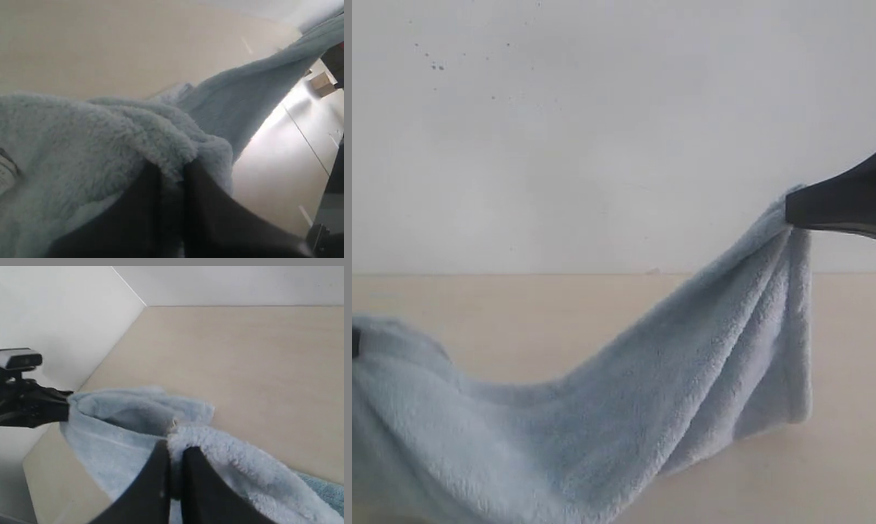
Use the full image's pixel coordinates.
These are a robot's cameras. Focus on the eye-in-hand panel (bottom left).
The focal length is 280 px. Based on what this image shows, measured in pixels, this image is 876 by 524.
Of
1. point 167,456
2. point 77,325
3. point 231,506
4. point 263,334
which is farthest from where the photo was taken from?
point 77,325

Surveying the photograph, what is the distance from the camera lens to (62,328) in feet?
2.868

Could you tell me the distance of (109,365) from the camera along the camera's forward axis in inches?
37.21

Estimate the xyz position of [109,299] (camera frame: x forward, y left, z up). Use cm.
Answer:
(93.7, 20.6, 31.7)

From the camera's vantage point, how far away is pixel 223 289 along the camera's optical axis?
65.3cm

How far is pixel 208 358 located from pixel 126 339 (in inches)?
17.30

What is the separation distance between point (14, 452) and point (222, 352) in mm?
737

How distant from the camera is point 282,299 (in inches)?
21.97

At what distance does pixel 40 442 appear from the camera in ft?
3.048

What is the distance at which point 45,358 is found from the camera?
2.870 ft

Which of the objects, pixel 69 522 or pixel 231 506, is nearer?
pixel 231 506

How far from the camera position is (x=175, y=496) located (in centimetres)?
10.0

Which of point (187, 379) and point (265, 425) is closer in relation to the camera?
point (265, 425)

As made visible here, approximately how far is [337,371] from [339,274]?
152 mm

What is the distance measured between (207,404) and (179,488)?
1.497 ft

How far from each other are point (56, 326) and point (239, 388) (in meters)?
0.618

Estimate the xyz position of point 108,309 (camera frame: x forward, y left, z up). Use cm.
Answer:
(94.3, 21.3, 28.9)

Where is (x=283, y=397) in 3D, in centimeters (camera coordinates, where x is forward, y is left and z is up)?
(45.2, -17.8, -0.4)

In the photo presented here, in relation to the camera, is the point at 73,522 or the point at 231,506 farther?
the point at 73,522

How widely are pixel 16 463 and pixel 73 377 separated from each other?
331mm

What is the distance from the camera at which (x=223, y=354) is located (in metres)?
0.608

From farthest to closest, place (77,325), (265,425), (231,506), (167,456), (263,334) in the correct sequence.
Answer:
(77,325)
(263,334)
(265,425)
(167,456)
(231,506)

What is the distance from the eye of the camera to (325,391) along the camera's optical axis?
1.361 feet
